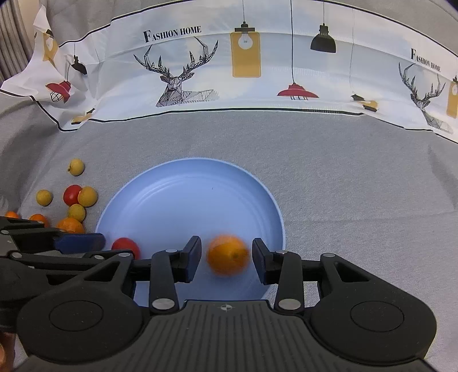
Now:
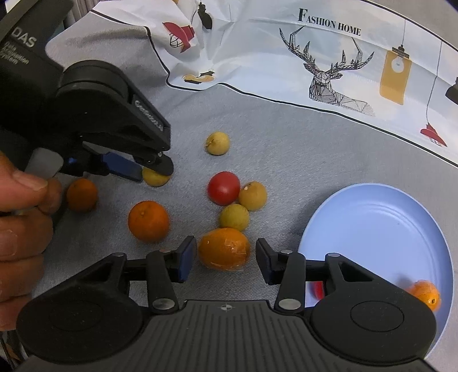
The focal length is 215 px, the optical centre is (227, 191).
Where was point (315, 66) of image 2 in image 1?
[169, 75]
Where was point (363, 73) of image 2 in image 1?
[216, 63]
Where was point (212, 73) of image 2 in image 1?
[93, 109]
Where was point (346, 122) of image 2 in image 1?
[182, 115]
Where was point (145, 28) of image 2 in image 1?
[30, 97]
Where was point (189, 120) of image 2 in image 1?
[66, 155]
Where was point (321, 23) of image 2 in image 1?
[165, 36]
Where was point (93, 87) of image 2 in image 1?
out of view
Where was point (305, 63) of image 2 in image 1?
[161, 76]
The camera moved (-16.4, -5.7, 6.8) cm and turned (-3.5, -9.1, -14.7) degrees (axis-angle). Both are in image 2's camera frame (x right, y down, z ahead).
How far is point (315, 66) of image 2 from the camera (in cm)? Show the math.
Match in image 1: (169, 75)
Lens distortion: too large to triangulate
Depth by eye ≈ 35.0 cm
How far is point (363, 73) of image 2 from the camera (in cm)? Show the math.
Match in image 1: (216, 63)
Lens distortion: too large to triangulate
Depth by eye ≈ 31.8 cm
